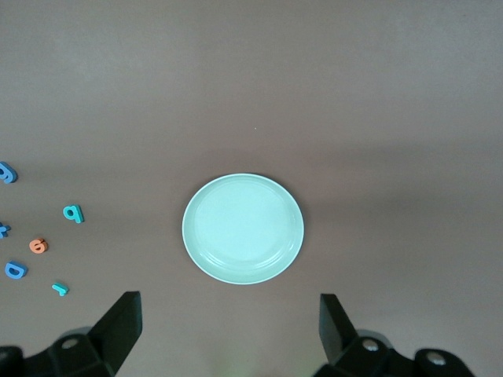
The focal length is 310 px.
* **the blue plate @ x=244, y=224 depth (from camera):** 51.5 centimeters
